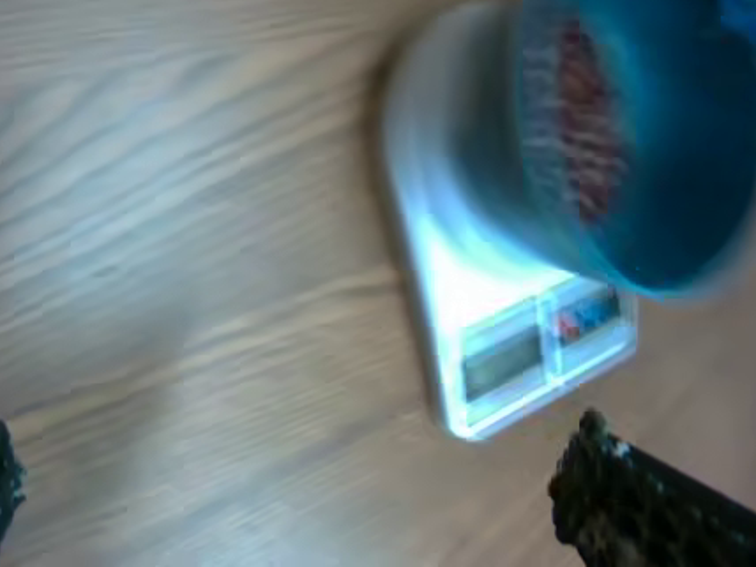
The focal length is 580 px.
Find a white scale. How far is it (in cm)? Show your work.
Location: (530, 327)
Edges: (401, 61), (554, 398)
Apparent span = √((554 - 401)² + (398 - 61)²) = 370 px
Physical span ≈ 21.0 cm
Distance = focal length · physical span / apparent span = 580 · 21.0 / 370 = 32.9 cm
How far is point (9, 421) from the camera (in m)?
0.22
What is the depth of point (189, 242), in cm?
25.2
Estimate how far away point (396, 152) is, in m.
0.28
